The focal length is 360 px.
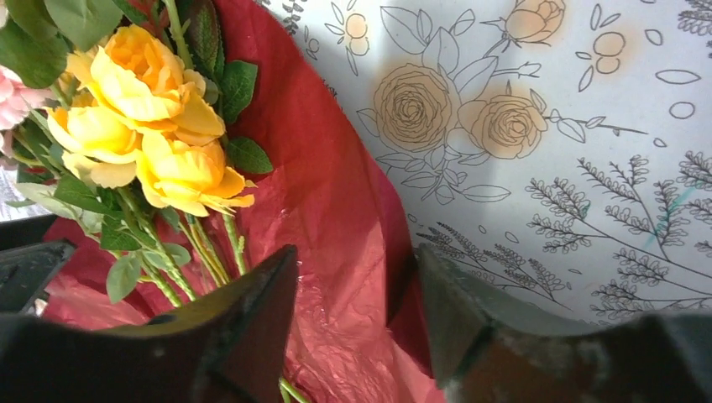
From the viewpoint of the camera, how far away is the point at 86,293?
12.80 inches

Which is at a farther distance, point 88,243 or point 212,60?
point 88,243

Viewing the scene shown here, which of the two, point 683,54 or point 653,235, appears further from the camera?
point 653,235

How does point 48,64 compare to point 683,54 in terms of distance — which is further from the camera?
point 48,64

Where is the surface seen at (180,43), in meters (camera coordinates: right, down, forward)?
(-0.087, -0.079, 0.175)

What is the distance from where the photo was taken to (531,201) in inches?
6.05

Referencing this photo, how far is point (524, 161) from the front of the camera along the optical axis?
0.488 feet

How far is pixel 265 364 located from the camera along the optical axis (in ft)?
0.32

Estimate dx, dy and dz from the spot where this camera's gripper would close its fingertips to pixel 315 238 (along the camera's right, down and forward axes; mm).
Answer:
(-24, 0, 53)

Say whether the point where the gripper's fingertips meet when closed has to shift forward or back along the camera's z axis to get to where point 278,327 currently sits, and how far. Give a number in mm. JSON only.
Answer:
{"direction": "back", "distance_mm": 37}

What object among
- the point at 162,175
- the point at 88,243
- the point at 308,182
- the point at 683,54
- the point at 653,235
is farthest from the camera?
the point at 88,243

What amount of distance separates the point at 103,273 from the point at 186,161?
0.21 metres

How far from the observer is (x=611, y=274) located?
15.0cm

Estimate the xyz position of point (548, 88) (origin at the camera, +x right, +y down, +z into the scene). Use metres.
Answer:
(0.071, -0.044, 0.134)

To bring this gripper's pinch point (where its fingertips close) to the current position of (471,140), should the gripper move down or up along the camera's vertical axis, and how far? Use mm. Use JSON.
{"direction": "up", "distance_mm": 46}

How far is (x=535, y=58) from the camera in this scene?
0.436 feet

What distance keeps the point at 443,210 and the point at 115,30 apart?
6.76 inches

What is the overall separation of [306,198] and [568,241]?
12.7cm

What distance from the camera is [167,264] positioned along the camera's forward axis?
0.25 metres

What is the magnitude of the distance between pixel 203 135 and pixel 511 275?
0.534ft

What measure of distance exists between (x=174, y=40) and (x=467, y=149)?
154 mm

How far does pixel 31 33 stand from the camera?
174 millimetres

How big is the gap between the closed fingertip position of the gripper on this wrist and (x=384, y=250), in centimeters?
1.7

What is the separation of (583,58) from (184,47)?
0.17m

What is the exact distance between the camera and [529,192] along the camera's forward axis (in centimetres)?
15.3

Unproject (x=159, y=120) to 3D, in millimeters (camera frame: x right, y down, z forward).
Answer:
(-91, -39, 165)

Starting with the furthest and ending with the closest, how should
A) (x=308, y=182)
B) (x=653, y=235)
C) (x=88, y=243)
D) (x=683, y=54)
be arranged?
(x=88, y=243) > (x=308, y=182) > (x=653, y=235) > (x=683, y=54)
